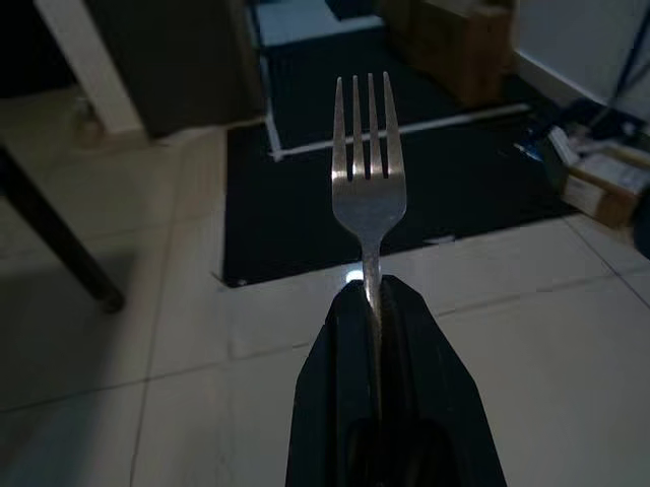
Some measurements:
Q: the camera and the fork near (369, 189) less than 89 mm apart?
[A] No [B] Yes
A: A
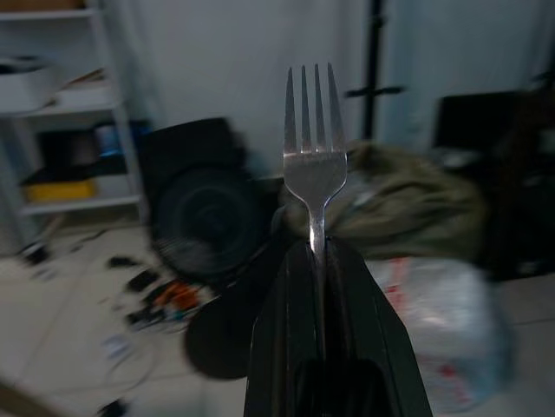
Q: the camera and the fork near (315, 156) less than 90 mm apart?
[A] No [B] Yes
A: A
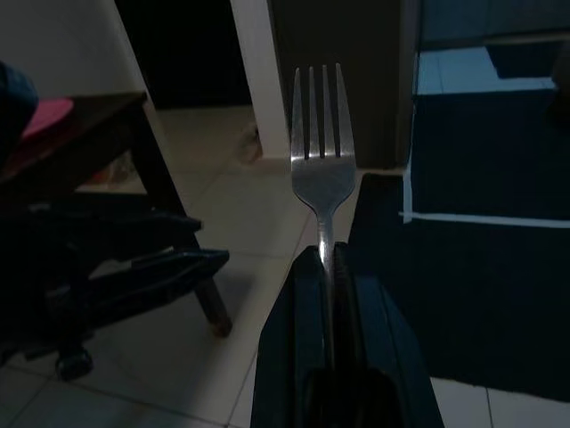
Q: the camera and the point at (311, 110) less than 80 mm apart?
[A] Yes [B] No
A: B
